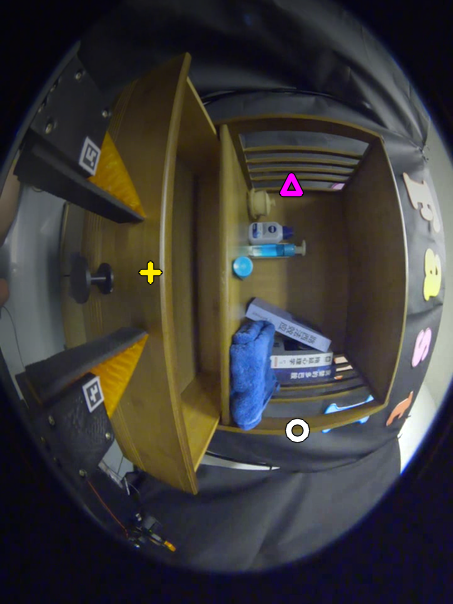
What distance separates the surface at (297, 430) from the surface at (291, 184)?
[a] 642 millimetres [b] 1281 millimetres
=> [a]
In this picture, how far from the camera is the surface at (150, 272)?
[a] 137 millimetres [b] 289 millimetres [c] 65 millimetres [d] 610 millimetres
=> [a]
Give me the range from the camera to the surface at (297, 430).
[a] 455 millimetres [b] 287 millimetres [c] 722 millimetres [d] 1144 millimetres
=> [b]
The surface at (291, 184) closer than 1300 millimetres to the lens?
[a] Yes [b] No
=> [a]
